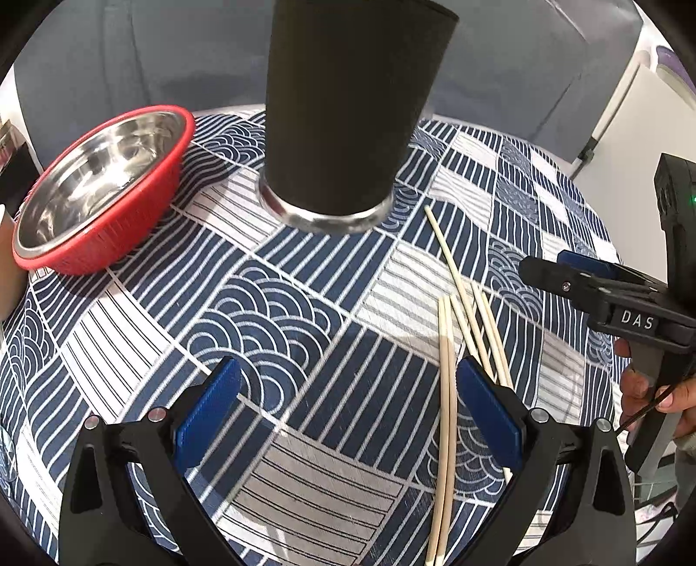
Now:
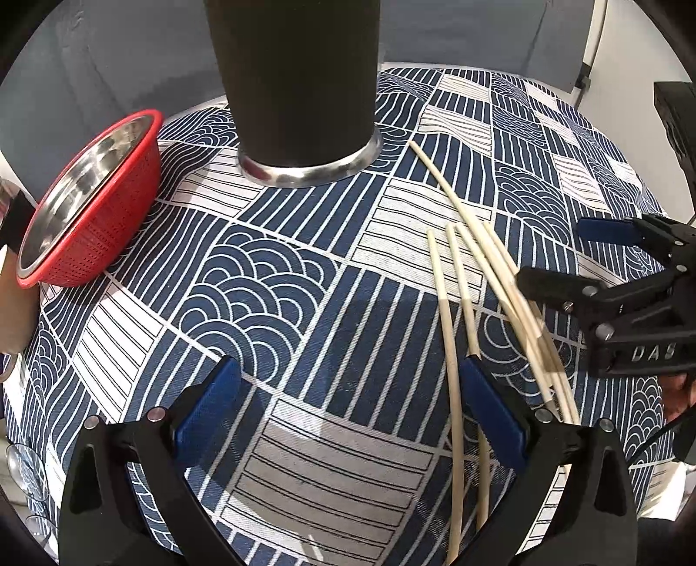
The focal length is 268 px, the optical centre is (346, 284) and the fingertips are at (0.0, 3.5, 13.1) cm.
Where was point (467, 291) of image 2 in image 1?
[452, 358]
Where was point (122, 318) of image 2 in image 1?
[124, 324]
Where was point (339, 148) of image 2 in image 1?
[359, 204]
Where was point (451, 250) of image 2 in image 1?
[440, 320]
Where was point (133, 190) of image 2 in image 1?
[157, 197]
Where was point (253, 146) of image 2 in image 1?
[281, 180]
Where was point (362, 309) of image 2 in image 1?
[360, 362]
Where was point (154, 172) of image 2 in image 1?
[176, 180]
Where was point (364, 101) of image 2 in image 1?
[394, 166]
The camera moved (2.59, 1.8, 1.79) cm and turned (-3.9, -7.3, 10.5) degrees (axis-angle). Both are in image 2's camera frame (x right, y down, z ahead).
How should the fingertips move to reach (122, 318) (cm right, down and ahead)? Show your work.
Same point in image 1: (124, 324)
Lens distortion: too large to triangulate
Depth: about 12.6 cm
Right of the camera: about -14.3 cm
Down from the camera: about 2.2 cm
Offset = (right, down, depth) - fingertips = (-14.3, 2.2, 12.6) - (0.0, 3.5, 13.1) = (-14.3, -1.3, -0.5) cm
Between the fingers? no
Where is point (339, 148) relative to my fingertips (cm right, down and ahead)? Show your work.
Same point in image 1: (359, 204)
Lens distortion: small
Without the rotation = (359, 204) rotated by (3.9, 7.3, -10.5) degrees = (377, 178)
Parallax in x = 377 - 339 = 38 px
Pixels from centre = 377 - 346 = 31 px
Depth = (focal length * move right - pixels from centre * move ahead) / parallax = (268 * 2.59 - 31 * 1.79) / 38 = (694.12 - 55.49) / 38 = 638.63 / 38 = 16.8 cm
Right of the camera: about -0.5 cm
Down from the camera: about -9.3 cm
Offset = (right, down, depth) - fingertips = (-0.5, -9.3, 16.8) - (0.0, 3.5, 13.1) = (-0.5, -12.8, 3.7) cm
Between the fingers? no
